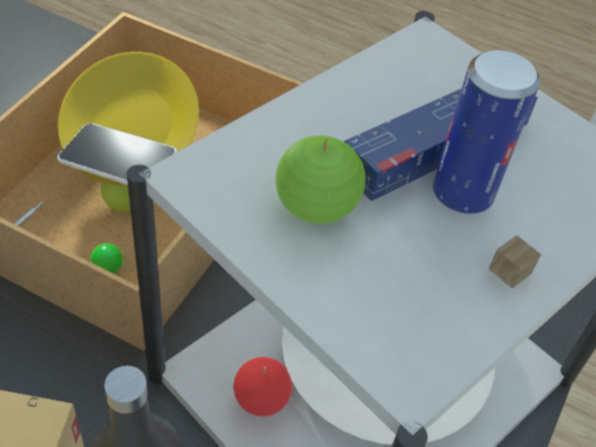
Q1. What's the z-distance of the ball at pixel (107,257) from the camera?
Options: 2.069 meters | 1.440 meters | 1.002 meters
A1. 1.002 meters

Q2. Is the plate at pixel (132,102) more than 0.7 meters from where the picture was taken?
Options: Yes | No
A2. Yes

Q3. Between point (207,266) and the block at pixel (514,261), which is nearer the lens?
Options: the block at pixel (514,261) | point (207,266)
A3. the block at pixel (514,261)

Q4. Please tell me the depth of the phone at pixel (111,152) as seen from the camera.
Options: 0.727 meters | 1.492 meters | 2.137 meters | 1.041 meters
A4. 1.041 meters

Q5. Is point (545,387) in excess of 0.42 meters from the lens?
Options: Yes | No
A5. Yes

